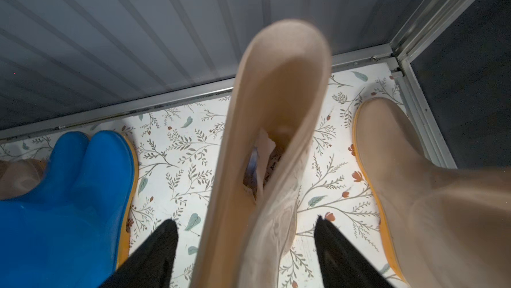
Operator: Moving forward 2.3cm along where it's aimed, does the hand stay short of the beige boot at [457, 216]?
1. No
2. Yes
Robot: 2
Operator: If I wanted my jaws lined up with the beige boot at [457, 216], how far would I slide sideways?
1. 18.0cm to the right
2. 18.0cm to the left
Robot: 1
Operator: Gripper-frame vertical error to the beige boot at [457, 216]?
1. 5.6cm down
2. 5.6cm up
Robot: 1
